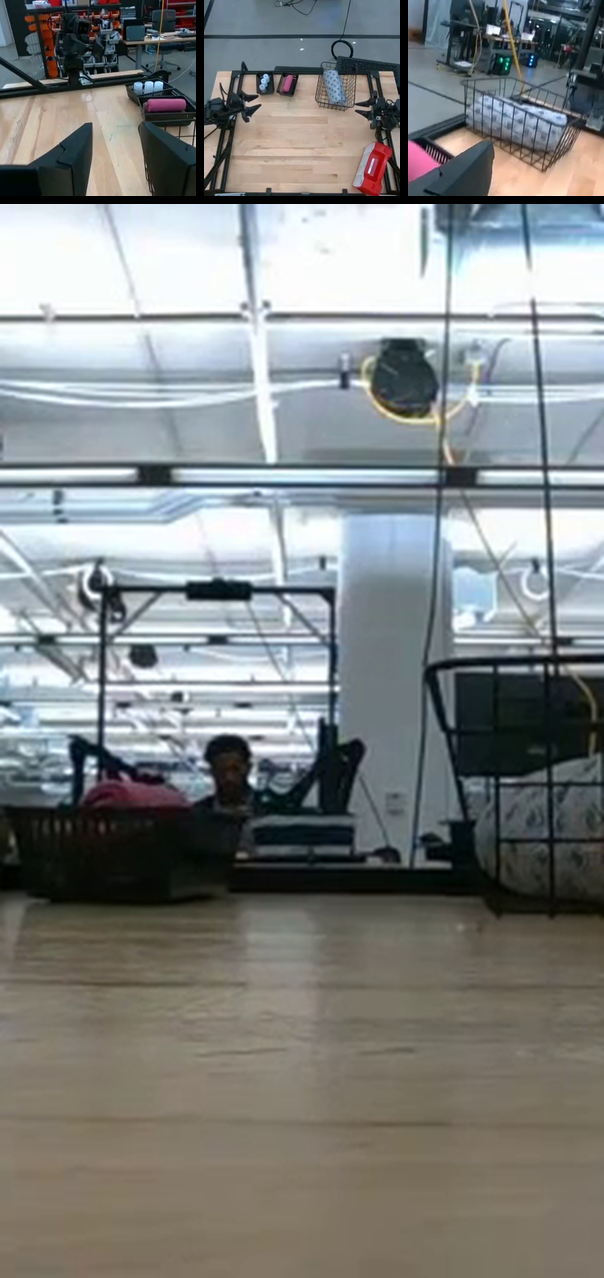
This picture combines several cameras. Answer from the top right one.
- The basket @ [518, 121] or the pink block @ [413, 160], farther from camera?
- the basket
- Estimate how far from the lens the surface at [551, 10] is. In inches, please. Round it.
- Depth: 206 inches.
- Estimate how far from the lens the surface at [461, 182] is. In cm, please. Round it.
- Approximately 7 centimetres.
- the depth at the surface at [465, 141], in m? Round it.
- Depth: 0.53 metres.
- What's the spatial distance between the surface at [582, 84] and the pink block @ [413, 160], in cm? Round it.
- approx 102 centimetres
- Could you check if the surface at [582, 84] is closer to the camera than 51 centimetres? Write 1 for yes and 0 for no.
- 0
